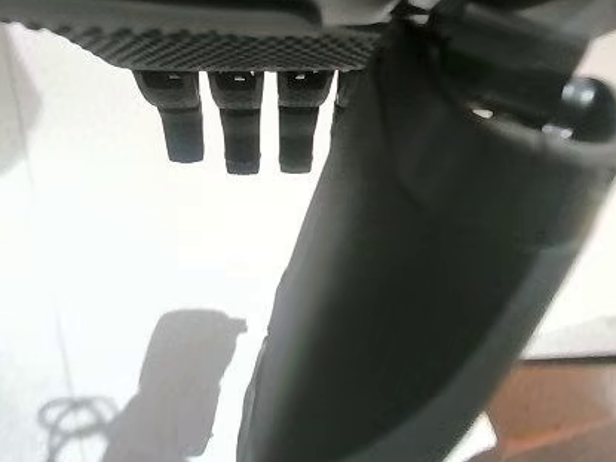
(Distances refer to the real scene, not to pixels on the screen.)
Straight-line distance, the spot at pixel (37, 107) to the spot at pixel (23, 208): 17.2 centimeters.
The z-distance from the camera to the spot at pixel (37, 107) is 68.1 centimeters.
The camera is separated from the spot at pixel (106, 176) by 65.6 centimeters.
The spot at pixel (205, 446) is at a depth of 54.1 centimeters.
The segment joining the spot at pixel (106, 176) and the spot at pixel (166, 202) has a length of 9.5 centimeters.
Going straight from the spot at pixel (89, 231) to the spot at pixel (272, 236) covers 23.9 centimeters.
